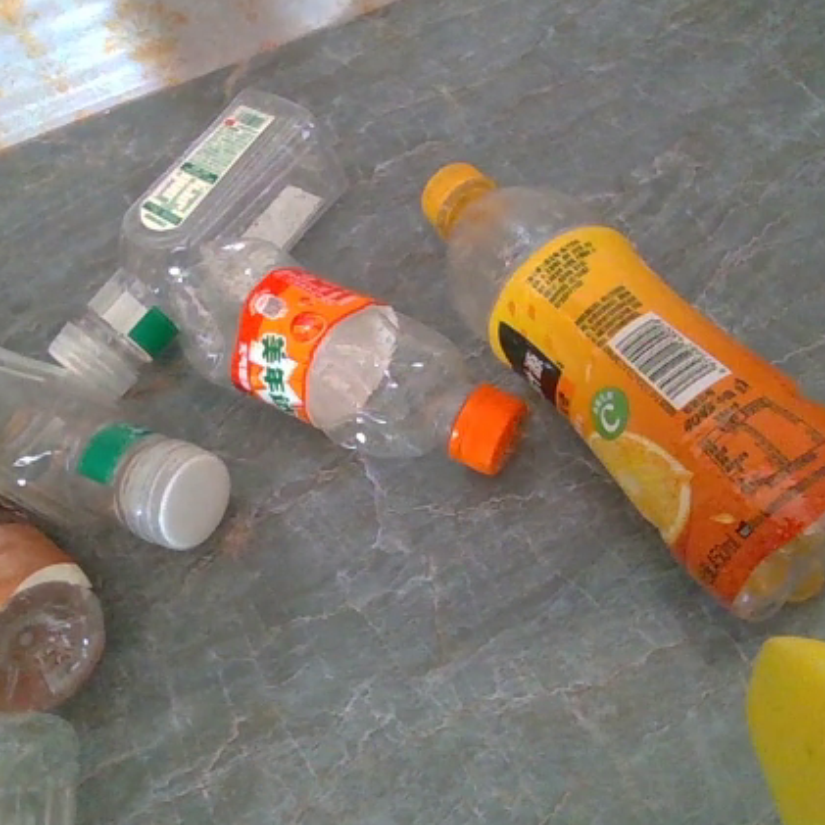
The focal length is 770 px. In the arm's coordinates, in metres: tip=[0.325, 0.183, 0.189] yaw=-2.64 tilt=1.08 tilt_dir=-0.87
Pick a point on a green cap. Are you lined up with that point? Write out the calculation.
Green cap: at (151, 332)
Going straight down, the gripper lands at: (565, 807)
Error right in the image ~ -0.155 m
Error up in the image ~ 0.194 m
Image right, in the arm's axes = (cos(yaw), sin(yaw)) = (cos(-2.64), sin(-2.64)) = (-0.877, -0.481)
Image up, in the arm's axes = (-sin(yaw), cos(yaw)) = (0.481, -0.877)
Move = error right * image right + error up * image up = -0.155 * (-0.877, -0.481) + 0.194 * (0.481, -0.877) = (0.229, -0.096) m
New position = tip + move = (0.325, 0.183) + (0.229, -0.096) = (0.554, 0.087) m
Length of the move = sqrt(0.229**2 + (-0.096)**2) = 0.248 m
Lined up (within 0.02 m)? 0.248 >= 0.02, so no
